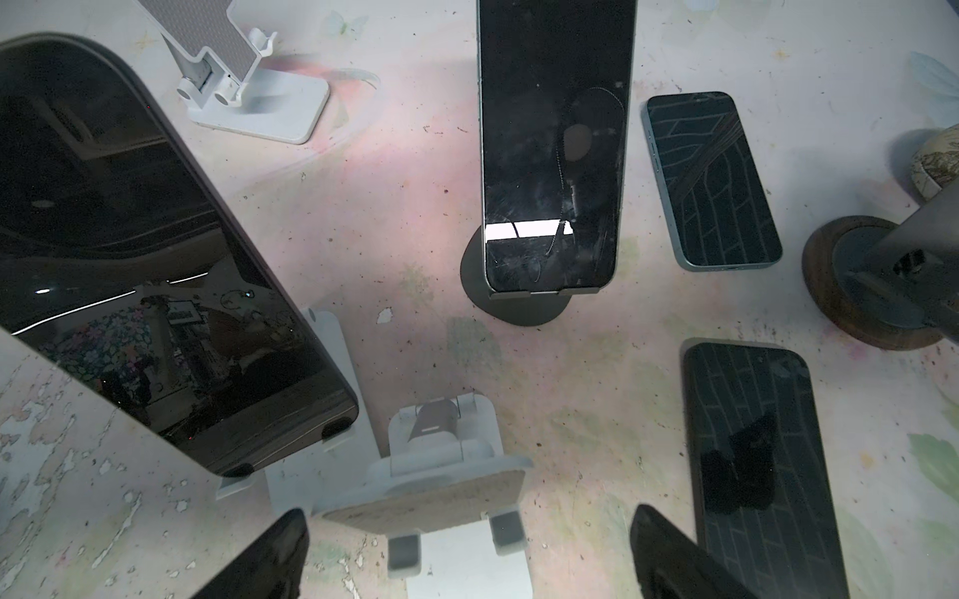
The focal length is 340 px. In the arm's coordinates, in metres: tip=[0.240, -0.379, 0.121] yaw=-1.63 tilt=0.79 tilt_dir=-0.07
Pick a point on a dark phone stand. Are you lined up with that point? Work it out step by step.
Dark phone stand: at (524, 308)
Going straight down, the gripper lands at: (460, 482)
Error right in the image ≈ 0.045 m
Error up in the image ≈ 0.104 m
Image right, in the arm's axes = (cos(yaw), sin(yaw)) = (cos(-1.63), sin(-1.63)) = (-0.059, -0.998)
Image up, in the arm's axes = (-sin(yaw), cos(yaw)) = (0.998, -0.059)
Move = error right × image right + error up × image up = 0.045 × (-0.059, -0.998) + 0.104 × (0.998, -0.059) = (0.101, -0.051) m
Target = tip + move = (0.240, -0.379) + (0.101, -0.051) = (0.341, -0.430) m
Distance to move = √(0.101² + (-0.051)²) = 0.113 m
Lined up (within 0.02 m)? 0.113 ≥ 0.02, so no
